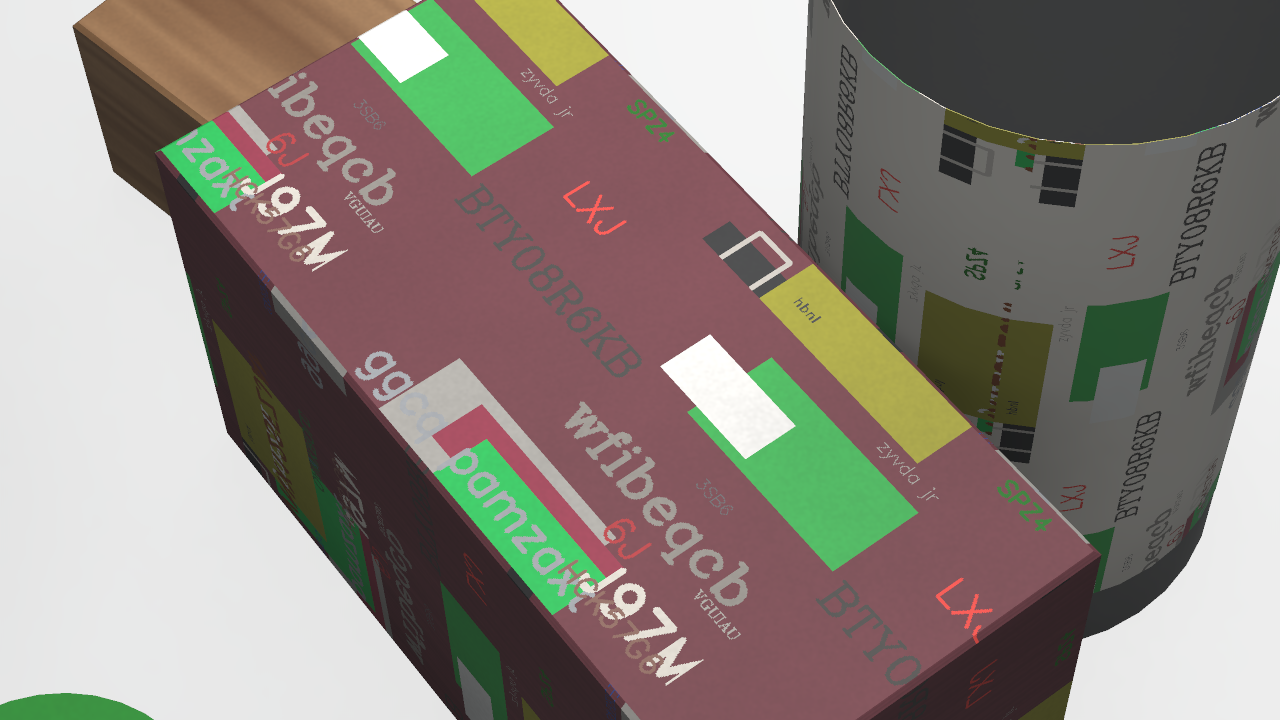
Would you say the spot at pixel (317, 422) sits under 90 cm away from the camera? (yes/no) Yes.
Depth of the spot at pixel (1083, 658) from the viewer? Depth: 45.3 cm.
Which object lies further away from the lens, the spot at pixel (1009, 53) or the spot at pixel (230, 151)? My answer is the spot at pixel (230, 151).
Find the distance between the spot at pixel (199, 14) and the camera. The depth is 47.6 cm.
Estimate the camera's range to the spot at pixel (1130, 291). 37.3 cm.
